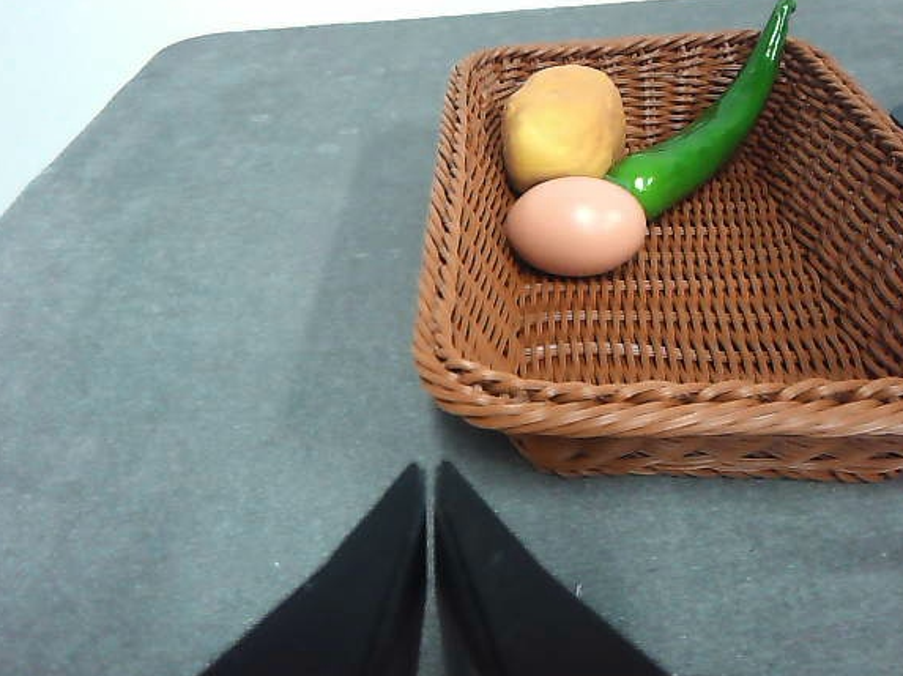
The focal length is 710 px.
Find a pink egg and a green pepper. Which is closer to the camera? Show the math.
Pink egg: at (574, 224), depth ~ 29.8 cm
Green pepper: at (668, 169), depth ~ 33.9 cm
Depths: 29.8 < 33.9
Answer: pink egg
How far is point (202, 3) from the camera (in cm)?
68.3
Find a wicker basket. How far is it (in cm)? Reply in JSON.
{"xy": [754, 349], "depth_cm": 28.3}
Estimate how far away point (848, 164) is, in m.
0.315
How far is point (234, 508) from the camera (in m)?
0.252
